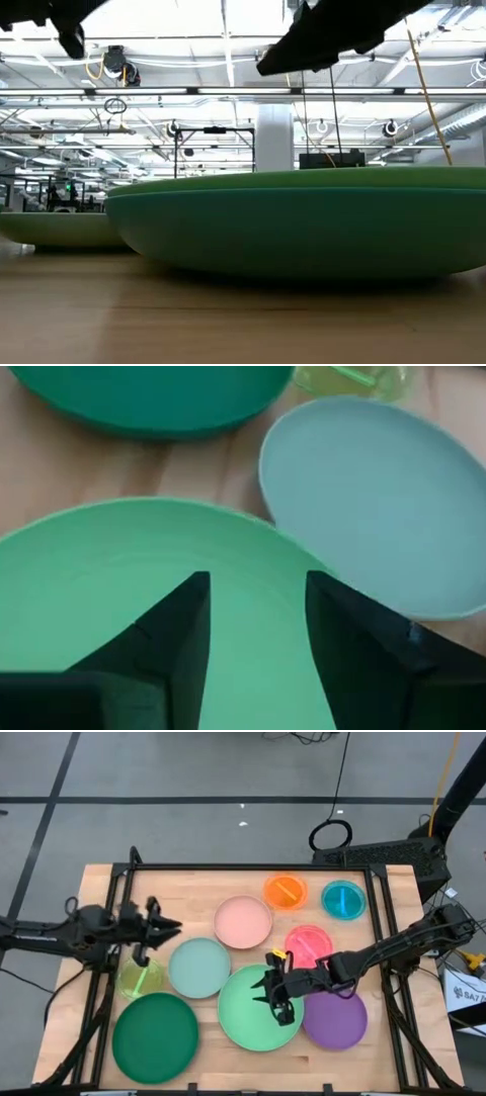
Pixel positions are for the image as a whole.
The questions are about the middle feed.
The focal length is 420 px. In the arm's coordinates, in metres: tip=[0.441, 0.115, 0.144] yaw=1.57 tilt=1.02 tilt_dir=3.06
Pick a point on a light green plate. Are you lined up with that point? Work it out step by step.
Light green plate: pixel (36, 605)
Spot straight below the gripper: (200, 708)
Error right in the image ≈ -0.089 m
Error up in the image ≈ 0.041 m
Image right, in the arm's axes = (cos(yaw), sin(yaw)) = (cos(1.57), sin(1.57)) = (0.001, 1.000)
Image up, in the arm's axes = (-sin(yaw), cos(yaw)) = (-1.000, 0.001)
Move = error right × image right + error up × image up = -0.089 × (0.001, 1.000) + 0.041 × (-1.000, 0.001) = (-0.041, -0.089) m
New position = tip + move = (0.441, 0.115) + (-0.041, -0.089) = (0.400, 0.026) m
Length of the move = √((-0.041)² + (-0.089)²) = 0.098 m
Lined up (within 0.02 m)? 0.098 ≥ 0.02, so no
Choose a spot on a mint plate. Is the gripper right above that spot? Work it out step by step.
Mint plate: pixel (388, 520)
Spot straight below the gripper: (200, 708)
Error right in the image ≈ 0.136 m
Error up in the image ≈ 0.133 m
Image right, in the arm's axes = (cos(yaw), sin(yaw)) = (cos(1.57), sin(1.57)) = (0.001, 1.000)
Image up, in the arm's axes = (-sin(yaw), cos(yaw)) = (-1.000, 0.001)
Move = error right × image right + error up × image up = 0.136 × (0.001, 1.000) + 0.133 × (-1.000, 0.001) = (-0.133, 0.136) m
New position = tip + move = (0.441, 0.115) + (-0.133, 0.136) = (0.308, 0.251) m
Length of the move = √((-0.133)² + 0.136²) = 0.190 m
Lined up (within 0.02 m)? 0.190 ≥ 0.02, so no
